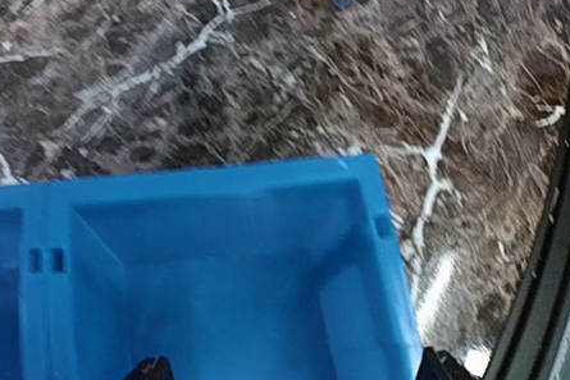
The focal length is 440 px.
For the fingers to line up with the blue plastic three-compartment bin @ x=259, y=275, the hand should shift 2.1cm to the left.
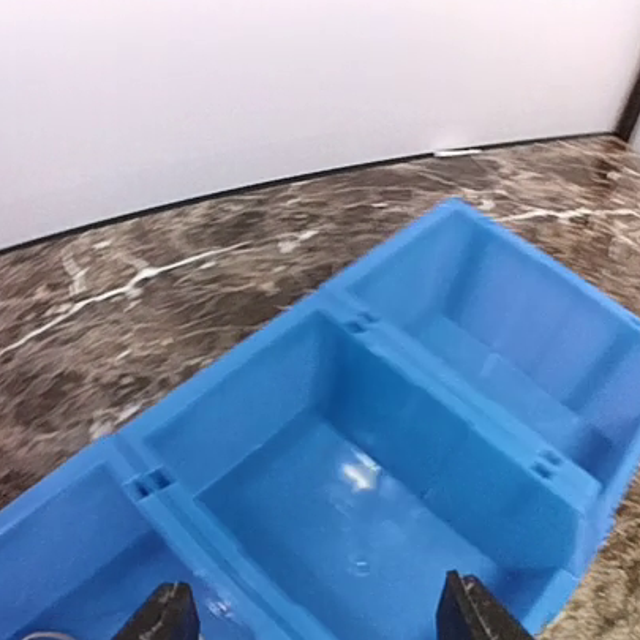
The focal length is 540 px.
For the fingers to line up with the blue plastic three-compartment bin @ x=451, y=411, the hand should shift 7.6cm to the right.
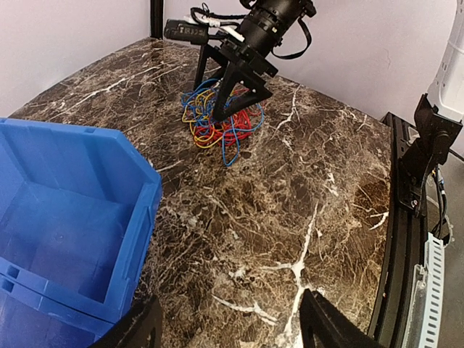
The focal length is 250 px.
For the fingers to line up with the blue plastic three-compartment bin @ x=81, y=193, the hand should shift 18.7cm to the left.
